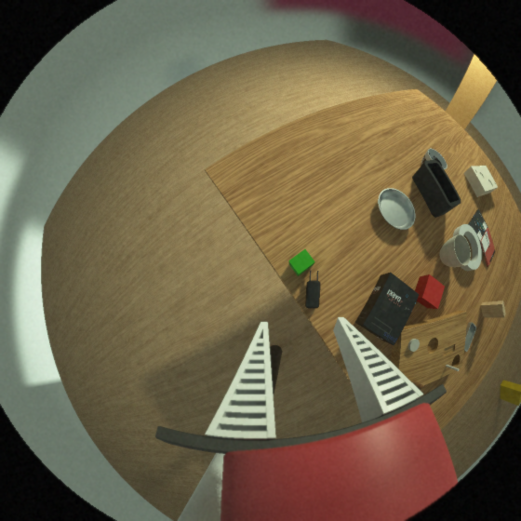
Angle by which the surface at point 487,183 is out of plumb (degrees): 89
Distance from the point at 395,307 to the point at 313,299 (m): 0.145
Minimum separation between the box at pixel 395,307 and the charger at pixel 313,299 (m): 0.076
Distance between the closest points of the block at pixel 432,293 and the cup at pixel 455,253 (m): 0.053
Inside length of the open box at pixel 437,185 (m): 0.102
